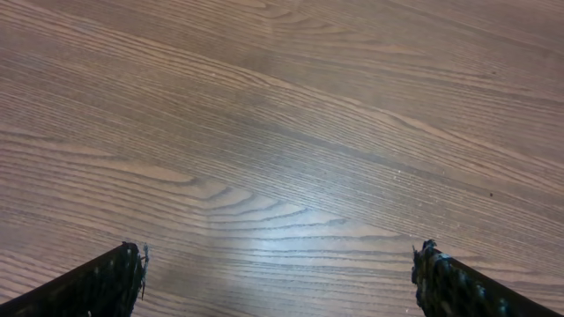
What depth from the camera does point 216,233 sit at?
0.311 meters

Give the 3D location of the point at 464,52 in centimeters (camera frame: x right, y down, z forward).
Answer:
(29.5, -17.4, 46.1)

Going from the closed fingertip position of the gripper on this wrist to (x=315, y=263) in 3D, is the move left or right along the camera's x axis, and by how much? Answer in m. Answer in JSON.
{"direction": "right", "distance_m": 0.037}

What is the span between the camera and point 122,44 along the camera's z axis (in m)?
0.368

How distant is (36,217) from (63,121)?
108mm

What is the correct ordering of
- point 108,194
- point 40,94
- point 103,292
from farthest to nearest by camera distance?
1. point 40,94
2. point 108,194
3. point 103,292

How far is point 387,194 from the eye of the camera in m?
0.359

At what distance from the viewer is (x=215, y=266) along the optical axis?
30.1 cm

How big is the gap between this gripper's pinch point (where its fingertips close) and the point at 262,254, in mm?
229

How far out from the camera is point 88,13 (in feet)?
1.229

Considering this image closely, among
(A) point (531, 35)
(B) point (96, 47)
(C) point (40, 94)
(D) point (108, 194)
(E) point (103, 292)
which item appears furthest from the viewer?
(A) point (531, 35)

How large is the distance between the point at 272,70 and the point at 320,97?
7.5cm

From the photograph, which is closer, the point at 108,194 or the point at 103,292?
the point at 103,292

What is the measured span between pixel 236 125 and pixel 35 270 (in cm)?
24.9

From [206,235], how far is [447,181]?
31.3 centimetres

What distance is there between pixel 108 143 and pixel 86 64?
112mm

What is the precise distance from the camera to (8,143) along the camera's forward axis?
1.006 feet

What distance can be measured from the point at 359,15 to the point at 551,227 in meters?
0.405

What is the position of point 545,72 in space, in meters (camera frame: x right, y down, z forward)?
(0.439, -0.145, 0.475)

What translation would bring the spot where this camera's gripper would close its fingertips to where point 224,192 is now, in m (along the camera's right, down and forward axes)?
(-0.067, 0.004, 0.232)

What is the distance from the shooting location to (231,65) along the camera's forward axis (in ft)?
1.257

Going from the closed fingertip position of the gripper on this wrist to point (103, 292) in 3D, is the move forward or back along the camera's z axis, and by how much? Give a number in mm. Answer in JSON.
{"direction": "back", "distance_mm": 18}

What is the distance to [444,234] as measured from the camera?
35.4cm

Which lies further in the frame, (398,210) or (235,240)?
(398,210)

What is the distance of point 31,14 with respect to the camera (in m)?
0.361

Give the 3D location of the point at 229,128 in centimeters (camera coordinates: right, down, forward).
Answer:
(-6.7, -3.8, 35.4)

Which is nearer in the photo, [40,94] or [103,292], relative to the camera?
[103,292]
